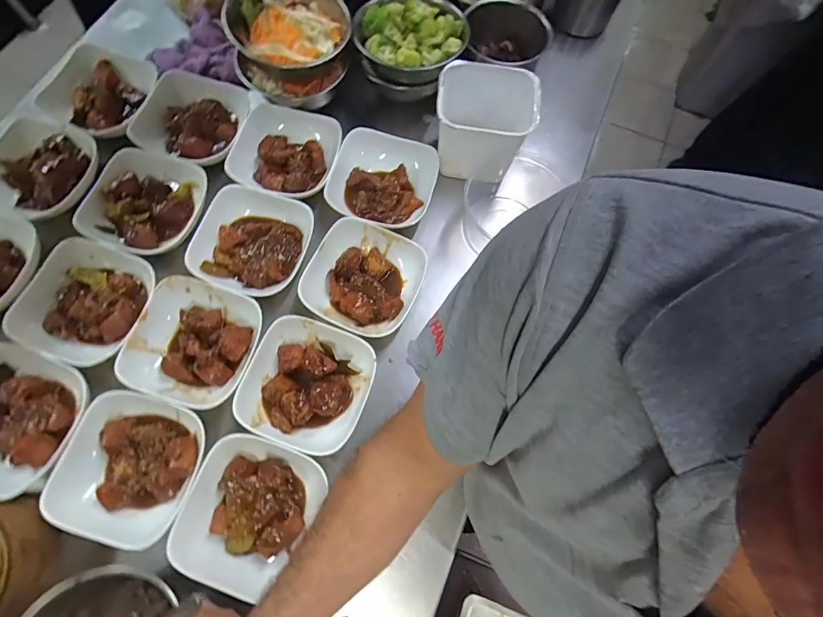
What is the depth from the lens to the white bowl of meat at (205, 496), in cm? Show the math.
Edge pixels: (280, 445), (211, 588)
Actual size across the line of sight ≈ 18.0 cm
Size in the image = √((280 − 211)² + (588 − 445)²) = 159 px
Focal length ≈ 400 px
Depth = focal length × actual size ÷ size in the image = 400 × 18.0 ÷ 159 = 45.3 cm
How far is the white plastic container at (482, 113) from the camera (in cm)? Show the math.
Edge pixels: (488, 64), (488, 182)
Actual size across the line of sight ≈ 17.3 cm
Size in the image = 182 − 64 = 118 px
Depth = focal length × actual size ÷ size in the image = 400 × 17.3 ÷ 118 = 58.6 cm
